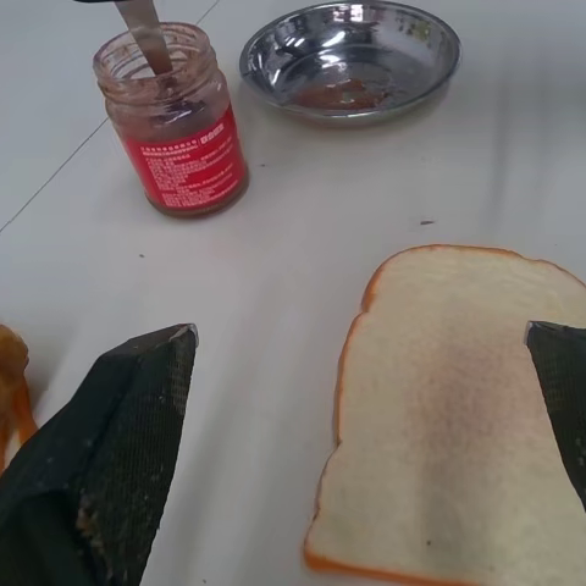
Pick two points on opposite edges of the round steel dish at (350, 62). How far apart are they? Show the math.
Physical size: about 13.7 cm
Endpoints: (239, 62), (458, 62)
Apparent size = 458 - 239 = 219 px
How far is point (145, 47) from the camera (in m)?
0.20
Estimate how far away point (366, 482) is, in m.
0.16
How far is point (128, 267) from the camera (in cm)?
23.8
